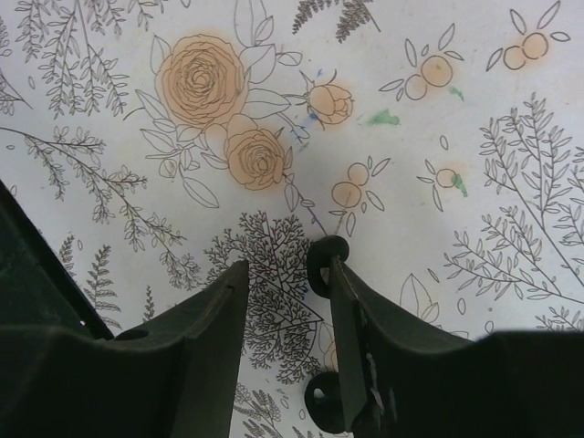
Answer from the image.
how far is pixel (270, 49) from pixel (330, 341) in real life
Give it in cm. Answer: 13.3 centimetres
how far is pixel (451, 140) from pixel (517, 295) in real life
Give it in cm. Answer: 7.3 centimetres
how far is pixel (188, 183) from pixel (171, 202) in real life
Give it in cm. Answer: 1.3 centimetres
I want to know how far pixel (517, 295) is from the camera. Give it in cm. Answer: 15.4 centimetres
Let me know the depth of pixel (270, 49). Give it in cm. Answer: 15.0 centimetres
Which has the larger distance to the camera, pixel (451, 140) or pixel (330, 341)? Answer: pixel (330, 341)
